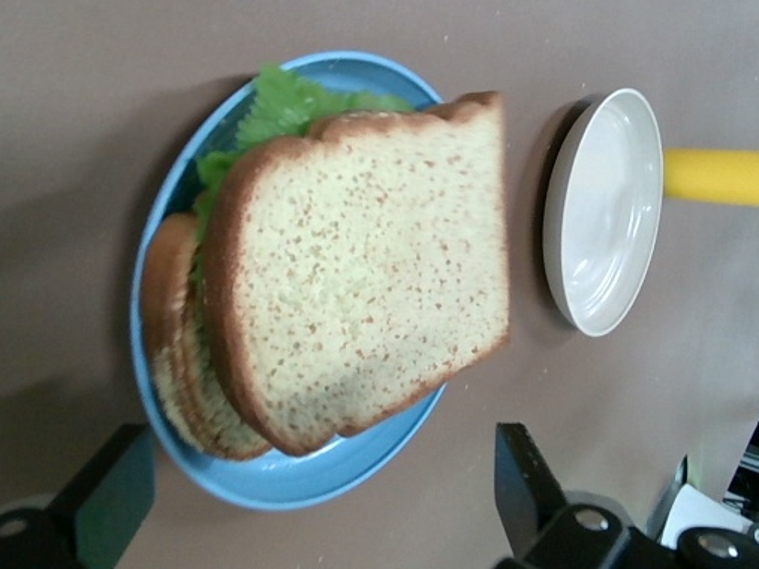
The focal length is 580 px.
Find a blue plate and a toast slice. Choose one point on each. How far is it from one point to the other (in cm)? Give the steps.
Blue plate: at (273, 482), depth ≈ 25.7 cm
Toast slice: at (355, 253), depth ≈ 20.7 cm
Difference across the image ≈ 11.2 cm
Depth difference = 25.7 − 20.7 = 5.0 cm
Straight-line distance = √(difference across the image² + depth difference²) = √(11.2² + 5.0²) = 12.3 cm
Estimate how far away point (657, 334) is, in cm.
66.8
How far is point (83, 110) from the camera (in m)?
0.193
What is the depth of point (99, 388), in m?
0.209
